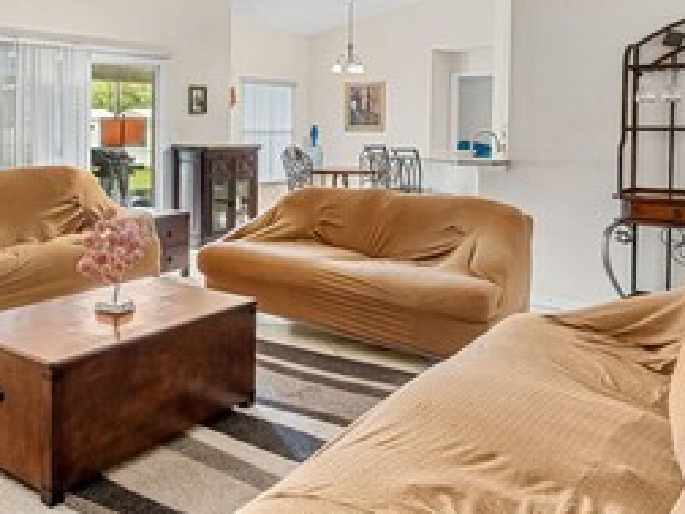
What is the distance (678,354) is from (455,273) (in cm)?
156

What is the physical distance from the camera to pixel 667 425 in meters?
2.31

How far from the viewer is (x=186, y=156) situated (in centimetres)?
699

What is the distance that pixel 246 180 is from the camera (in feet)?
24.9

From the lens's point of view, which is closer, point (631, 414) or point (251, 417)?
point (631, 414)

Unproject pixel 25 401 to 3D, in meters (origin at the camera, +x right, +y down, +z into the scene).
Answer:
(-1.07, 0.49, 2.40)

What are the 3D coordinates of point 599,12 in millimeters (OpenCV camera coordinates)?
(1539, -1575, 5022)

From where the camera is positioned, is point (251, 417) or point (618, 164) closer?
point (251, 417)

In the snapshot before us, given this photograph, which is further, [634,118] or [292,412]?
[634,118]

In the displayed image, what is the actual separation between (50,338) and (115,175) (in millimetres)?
4023

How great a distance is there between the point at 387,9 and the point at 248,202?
14.3ft

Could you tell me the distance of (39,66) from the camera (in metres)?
5.40

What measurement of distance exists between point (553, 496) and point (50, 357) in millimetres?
1470

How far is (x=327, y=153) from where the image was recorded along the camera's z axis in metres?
11.5

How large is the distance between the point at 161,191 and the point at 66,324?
457cm

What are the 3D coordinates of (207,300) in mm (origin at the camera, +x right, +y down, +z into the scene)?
(-602, 185, 3232)

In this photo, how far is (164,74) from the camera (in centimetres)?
694

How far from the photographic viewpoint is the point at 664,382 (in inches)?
105

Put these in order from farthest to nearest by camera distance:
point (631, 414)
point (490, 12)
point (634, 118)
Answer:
1. point (490, 12)
2. point (634, 118)
3. point (631, 414)

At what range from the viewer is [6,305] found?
3926 millimetres

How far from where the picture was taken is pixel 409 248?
4.72m

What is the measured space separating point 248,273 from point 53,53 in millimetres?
2671

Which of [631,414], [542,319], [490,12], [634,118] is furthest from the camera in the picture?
[490,12]
